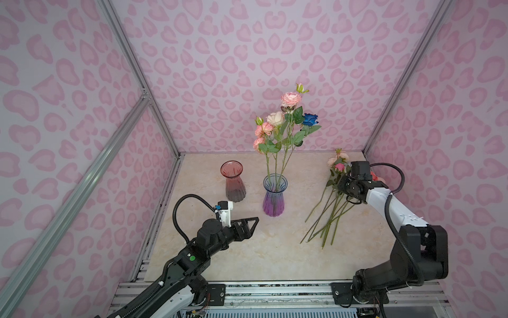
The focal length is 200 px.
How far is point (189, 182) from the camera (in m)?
1.10
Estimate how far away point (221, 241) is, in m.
0.59
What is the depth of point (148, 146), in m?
0.99
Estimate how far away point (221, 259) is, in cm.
83.7
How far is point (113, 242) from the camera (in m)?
0.76
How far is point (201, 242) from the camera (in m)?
0.57
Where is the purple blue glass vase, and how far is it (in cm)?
(275, 184), 87.0 cm
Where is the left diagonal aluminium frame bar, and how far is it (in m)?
(127, 126), 0.786 m
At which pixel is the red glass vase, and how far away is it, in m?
(235, 191), 0.939 m
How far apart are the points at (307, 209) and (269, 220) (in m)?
0.20
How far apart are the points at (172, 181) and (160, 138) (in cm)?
24.7
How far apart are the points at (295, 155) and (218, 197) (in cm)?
54.7
